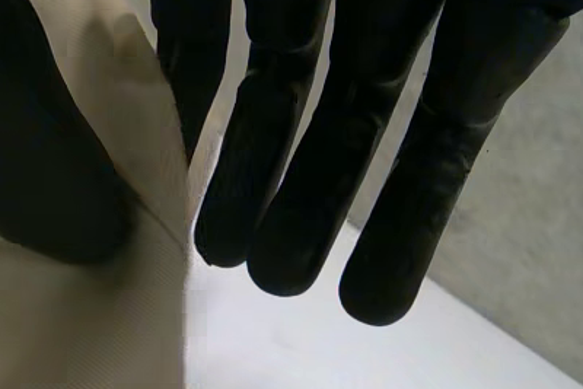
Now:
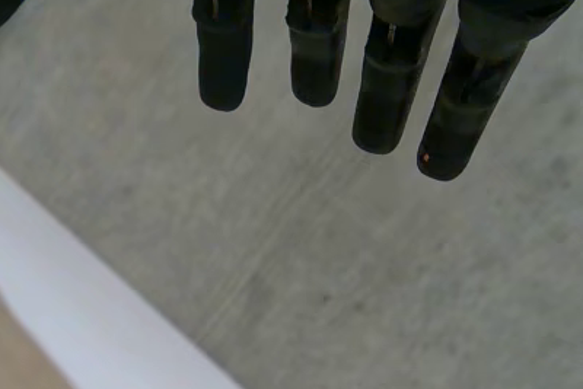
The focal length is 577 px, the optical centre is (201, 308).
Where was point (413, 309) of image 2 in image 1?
[511, 99]
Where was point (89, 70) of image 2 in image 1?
out of view
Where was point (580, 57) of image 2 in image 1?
out of view
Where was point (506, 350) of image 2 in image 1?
out of view
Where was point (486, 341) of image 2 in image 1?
out of view
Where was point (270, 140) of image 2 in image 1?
out of view
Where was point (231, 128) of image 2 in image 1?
out of view
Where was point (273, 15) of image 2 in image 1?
out of view
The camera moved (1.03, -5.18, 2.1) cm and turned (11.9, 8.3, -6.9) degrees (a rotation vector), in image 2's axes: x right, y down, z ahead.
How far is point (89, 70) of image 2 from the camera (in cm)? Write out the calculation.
Same point in image 1: out of view, so can't triangulate
Depth ≈ 81.5 cm
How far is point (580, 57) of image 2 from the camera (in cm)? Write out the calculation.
Same point in image 1: out of view, so can't triangulate
Depth ≈ 55.9 cm
